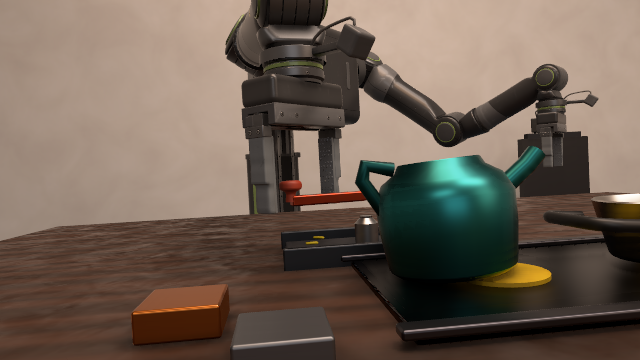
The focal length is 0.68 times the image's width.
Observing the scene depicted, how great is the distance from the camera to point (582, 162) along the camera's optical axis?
263.8 centimetres

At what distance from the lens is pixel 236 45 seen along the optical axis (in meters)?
0.642

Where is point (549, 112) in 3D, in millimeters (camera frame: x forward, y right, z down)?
(1053, 550, -162)

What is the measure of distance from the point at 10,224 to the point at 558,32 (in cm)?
386.3

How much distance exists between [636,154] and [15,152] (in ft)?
13.813

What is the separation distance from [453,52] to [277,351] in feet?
10.252

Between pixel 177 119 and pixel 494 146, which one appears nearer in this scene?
pixel 177 119

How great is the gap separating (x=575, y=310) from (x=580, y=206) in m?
0.688

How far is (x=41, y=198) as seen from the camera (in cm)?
275.4

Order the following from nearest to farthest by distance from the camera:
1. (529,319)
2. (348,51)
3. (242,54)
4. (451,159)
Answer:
(529,319), (451,159), (348,51), (242,54)

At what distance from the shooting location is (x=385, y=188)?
34.3 cm

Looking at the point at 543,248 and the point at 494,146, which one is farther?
the point at 494,146

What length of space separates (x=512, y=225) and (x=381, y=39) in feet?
9.314

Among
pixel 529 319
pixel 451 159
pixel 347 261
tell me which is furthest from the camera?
pixel 347 261

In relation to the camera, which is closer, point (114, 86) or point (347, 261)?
point (347, 261)

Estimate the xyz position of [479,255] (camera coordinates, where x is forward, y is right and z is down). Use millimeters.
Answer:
(305, 111, 52)

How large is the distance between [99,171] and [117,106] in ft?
1.405

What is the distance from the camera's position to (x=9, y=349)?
0.255m

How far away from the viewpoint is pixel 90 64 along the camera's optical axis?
9.095ft

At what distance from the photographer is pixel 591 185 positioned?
3147 mm

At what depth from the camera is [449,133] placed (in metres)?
1.251

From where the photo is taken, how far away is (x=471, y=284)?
32.2 centimetres

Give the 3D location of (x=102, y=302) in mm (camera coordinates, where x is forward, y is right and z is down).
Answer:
(344, -170, 96)
